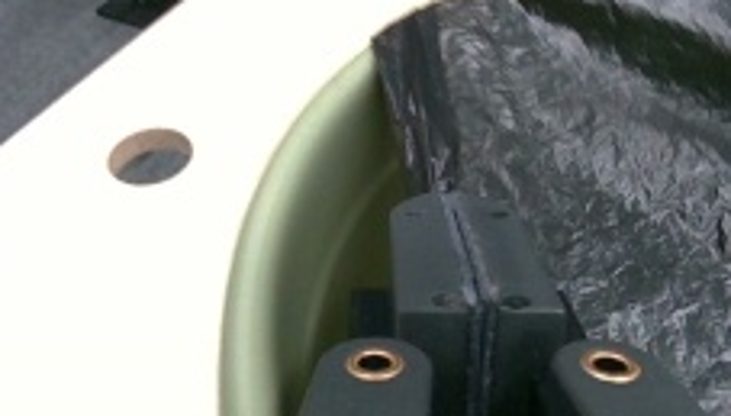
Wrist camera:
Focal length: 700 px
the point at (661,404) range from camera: 6.5 cm
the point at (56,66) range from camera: 157.1 cm
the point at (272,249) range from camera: 11.0 cm
